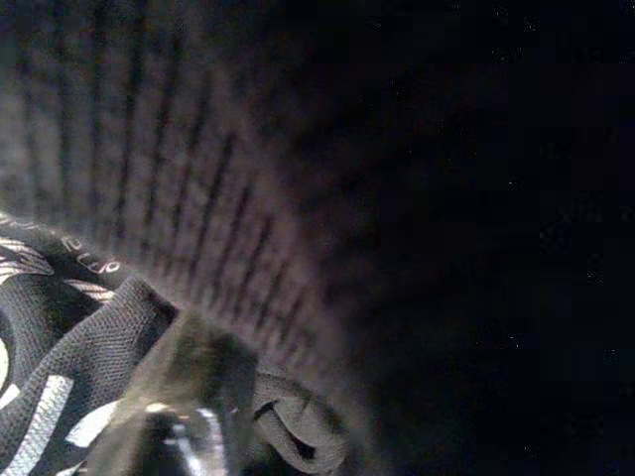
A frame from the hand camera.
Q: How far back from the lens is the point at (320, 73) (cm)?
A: 3.7 centimetres
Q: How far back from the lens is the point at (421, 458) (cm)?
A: 6.9 centimetres
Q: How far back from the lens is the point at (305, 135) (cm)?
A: 4.0 centimetres
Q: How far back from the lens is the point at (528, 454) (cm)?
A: 6.2 centimetres
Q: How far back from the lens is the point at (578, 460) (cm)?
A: 5.9 centimetres
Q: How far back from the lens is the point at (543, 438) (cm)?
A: 6.2 centimetres
